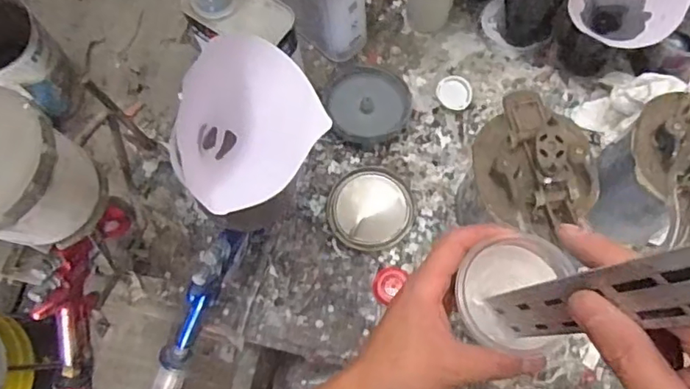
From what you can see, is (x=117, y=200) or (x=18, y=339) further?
(x=18, y=339)

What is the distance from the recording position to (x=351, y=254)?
0.627 meters

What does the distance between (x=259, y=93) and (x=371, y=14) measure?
1.195ft

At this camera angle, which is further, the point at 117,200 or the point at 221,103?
the point at 117,200

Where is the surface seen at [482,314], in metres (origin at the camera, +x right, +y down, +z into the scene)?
(0.087, 0.076, 0.354)

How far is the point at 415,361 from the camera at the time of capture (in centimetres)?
33.8

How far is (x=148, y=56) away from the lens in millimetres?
723

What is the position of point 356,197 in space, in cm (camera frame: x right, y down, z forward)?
(1.3, 0.4, 63.9)

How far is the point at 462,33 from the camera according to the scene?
0.720 metres

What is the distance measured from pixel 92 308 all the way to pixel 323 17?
401 mm

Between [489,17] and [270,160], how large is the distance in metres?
0.438

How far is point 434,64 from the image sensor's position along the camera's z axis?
0.702 metres

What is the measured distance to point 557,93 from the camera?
681 millimetres

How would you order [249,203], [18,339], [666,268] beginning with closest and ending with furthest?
[666,268] < [249,203] < [18,339]

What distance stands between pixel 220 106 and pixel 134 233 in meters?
0.281

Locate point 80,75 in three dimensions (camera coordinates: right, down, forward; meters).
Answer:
(-0.341, -0.153, 0.717)

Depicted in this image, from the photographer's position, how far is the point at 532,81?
0.689m

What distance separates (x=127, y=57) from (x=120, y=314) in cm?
84.4

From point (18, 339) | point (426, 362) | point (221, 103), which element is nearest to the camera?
point (426, 362)

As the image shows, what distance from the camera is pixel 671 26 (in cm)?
59.2

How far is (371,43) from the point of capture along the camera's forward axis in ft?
2.370

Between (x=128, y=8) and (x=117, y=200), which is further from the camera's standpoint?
(x=128, y=8)

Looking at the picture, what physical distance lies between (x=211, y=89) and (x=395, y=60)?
1.144 ft
